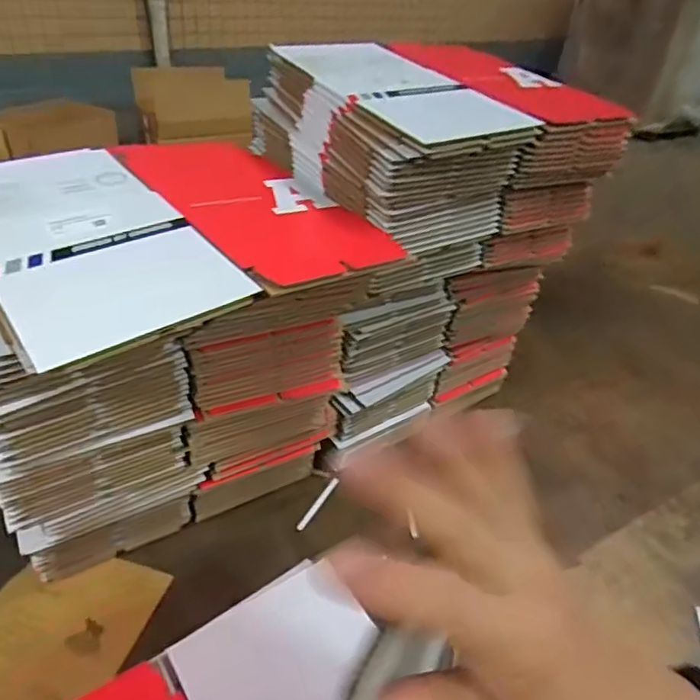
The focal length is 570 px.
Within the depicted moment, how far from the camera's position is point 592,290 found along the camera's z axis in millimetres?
1245

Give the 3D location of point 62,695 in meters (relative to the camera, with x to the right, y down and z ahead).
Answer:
(-0.272, 0.326, 0.537)

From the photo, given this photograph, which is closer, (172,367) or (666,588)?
(172,367)

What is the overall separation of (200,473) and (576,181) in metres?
0.559

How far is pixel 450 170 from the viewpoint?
1.935ft

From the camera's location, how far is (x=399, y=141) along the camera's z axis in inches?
22.01

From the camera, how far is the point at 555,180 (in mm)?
666

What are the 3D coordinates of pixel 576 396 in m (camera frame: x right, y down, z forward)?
(0.405, 0.082, 1.016)

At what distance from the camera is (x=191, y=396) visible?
0.555m

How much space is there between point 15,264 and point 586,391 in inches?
35.42

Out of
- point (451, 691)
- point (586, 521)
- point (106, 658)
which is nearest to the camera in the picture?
point (451, 691)

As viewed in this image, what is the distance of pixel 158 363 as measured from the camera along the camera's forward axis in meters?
0.515

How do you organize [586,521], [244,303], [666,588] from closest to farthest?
[244,303], [666,588], [586,521]

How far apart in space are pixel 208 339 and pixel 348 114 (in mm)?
284

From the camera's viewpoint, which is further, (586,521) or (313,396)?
(586,521)

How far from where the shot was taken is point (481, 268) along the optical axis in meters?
0.718

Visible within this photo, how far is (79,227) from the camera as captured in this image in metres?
0.501

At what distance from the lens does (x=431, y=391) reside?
0.839m

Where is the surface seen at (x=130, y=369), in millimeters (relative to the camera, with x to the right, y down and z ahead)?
(-195, 17, 504)

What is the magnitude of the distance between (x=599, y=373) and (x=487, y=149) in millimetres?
597

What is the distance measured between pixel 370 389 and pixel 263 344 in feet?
0.765

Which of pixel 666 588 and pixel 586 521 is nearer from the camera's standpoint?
pixel 666 588
